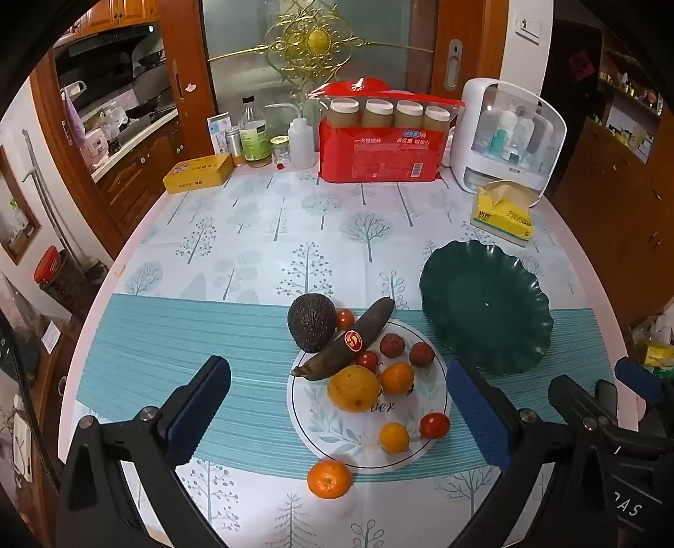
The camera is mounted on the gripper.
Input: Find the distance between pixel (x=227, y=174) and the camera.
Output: 58 centimeters
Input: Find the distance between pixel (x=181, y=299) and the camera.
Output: 37 centimeters
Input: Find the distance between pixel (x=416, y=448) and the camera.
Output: 24 centimeters
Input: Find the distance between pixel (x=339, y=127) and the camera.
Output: 42 centimeters
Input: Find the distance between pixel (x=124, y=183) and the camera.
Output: 100 centimeters
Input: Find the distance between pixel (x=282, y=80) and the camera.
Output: 52 centimeters
